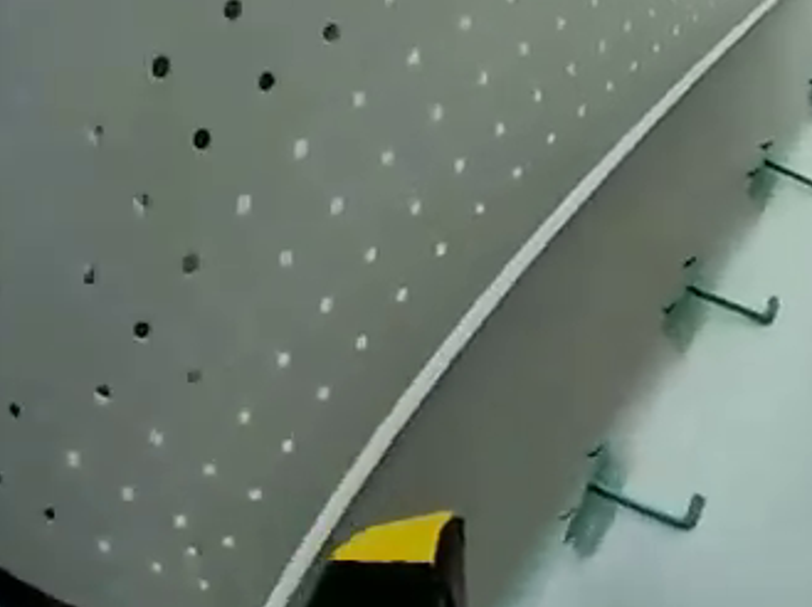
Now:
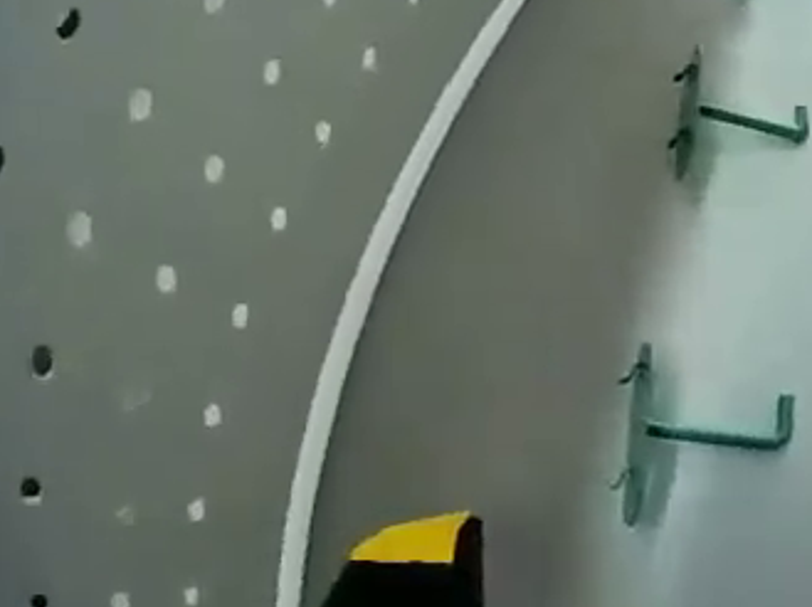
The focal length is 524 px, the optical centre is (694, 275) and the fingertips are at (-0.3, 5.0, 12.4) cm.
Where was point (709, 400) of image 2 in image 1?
[645, 485]
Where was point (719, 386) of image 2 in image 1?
[656, 478]
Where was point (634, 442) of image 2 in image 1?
[587, 494]
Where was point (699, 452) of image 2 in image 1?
[630, 516]
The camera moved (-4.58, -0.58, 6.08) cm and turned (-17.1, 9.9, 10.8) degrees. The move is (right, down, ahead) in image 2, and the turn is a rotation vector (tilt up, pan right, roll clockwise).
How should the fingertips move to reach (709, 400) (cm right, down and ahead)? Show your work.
Match in image 1: (645, 485)
Lens distortion: small
Without the rotation = (645, 485) rotated by (17.1, -9.9, -10.8) degrees = (583, 335)
Disparity in x = 583 - 709 = -126 px
Pixels from centre = 583 - 694 = -111 px
Depth = (focal length · move right - pixels from centre · move ahead) / disparity = (524 · (-4.58) - (-111) · 6.08) / (-126) = (-2399.92 - (-674.88)) / (-126) = -1725.04 / (-126) = 13.7 cm
Right of the camera = (x - centre x) · depth / focal length = (709 - 694) · 13.7 / 524 = 0.4 cm
Down from the camera = (y - centre y) · depth / focal length = (400 - 275) · 13.7 / 524 = 3.3 cm
Offset = (right, down, depth) - fingertips = (0.4, 3.3, 13.7) - (-0.3, 5.0, 12.4) = (0.7, -1.7, 1.3) cm
Would closing now pinch that exact spot? maybe
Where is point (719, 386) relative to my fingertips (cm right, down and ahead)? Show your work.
Match in image 1: (656, 478)
Lens distortion: small
Without the rotation = (656, 478) rotated by (17.1, -9.9, -10.8) degrees = (592, 327)
Disparity in x = 592 - 719 = -127 px
Pixels from centre = 592 - 694 = -102 px
Depth = (focal length · move right - pixels from centre · move ahead) / disparity = (524 · (-4.58) - (-102) · 6.08) / (-127) = (-2399.92 - (-620.16)) / (-127) = -1779.76 / (-127) = 14.0 cm
Right of the camera = (x - centre x) · depth / focal length = (719 - 694) · 14.0 / 524 = 0.7 cm
Down from the camera = (y - centre y) · depth / focal length = (386 - 275) · 14.0 / 524 = 3.0 cm
Offset = (right, down, depth) - fingertips = (0.7, 3.0, 14.0) - (-0.3, 5.0, 12.4) = (1.0, -2.0, 1.6) cm
Would closing now pinch that exact spot? no
